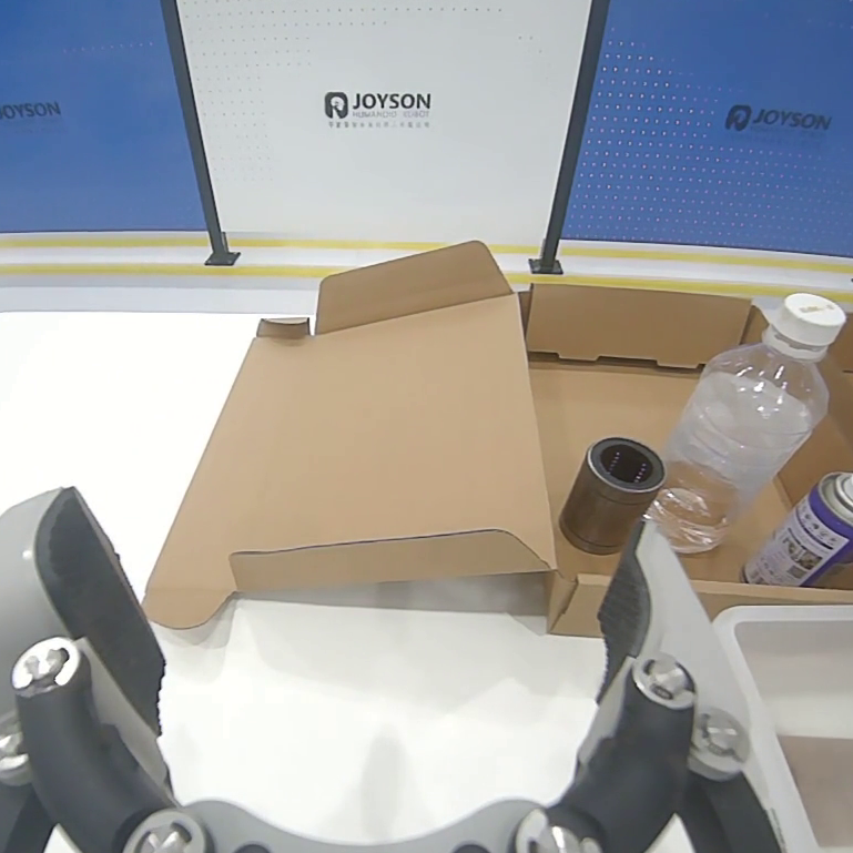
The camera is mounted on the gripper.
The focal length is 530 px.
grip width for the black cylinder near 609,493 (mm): 47
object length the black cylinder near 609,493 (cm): 8.3
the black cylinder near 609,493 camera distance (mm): 334
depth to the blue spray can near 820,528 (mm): 293
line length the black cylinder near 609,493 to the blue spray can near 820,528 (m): 0.116
